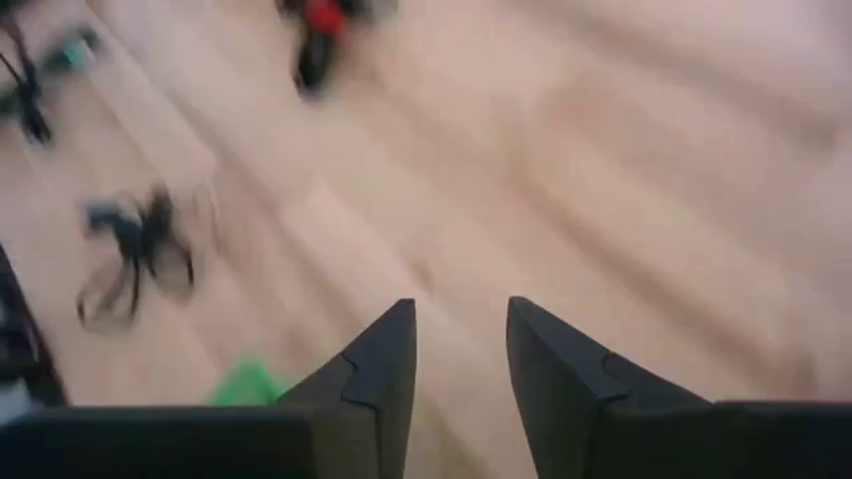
The black coil seen at (131, 253) — depth?
(A) 32.2 cm
(B) 15.7 cm
(C) 135.2 cm
(D) 65.9 cm
(A) 32.2 cm
For the next grasp on the black coil seen at (131, 253), shift left or shift right?
(A) left
(B) right
(A) left
